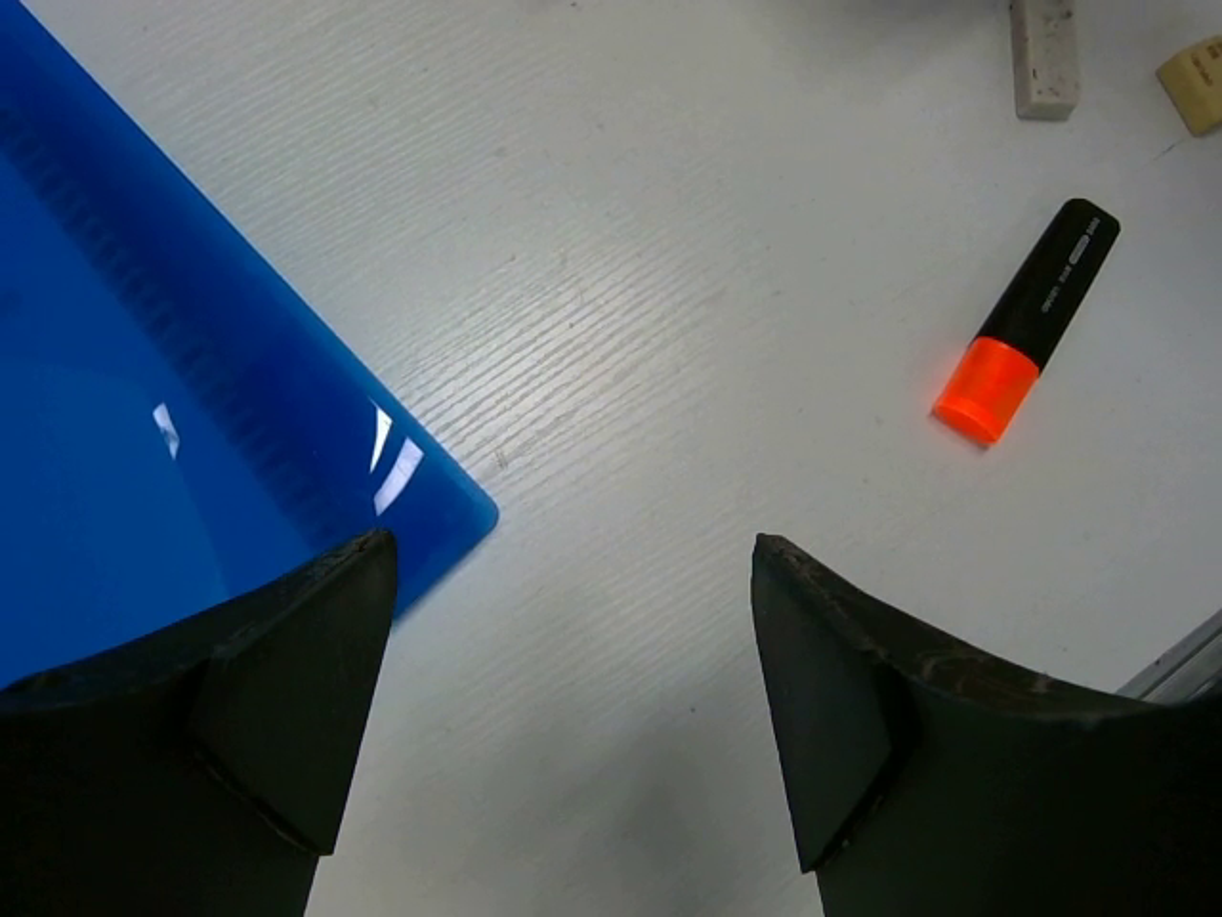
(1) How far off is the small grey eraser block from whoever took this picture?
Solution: 0.297 metres
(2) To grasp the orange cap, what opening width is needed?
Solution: 0.026 metres
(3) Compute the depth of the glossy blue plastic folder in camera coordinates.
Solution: 0.258 metres
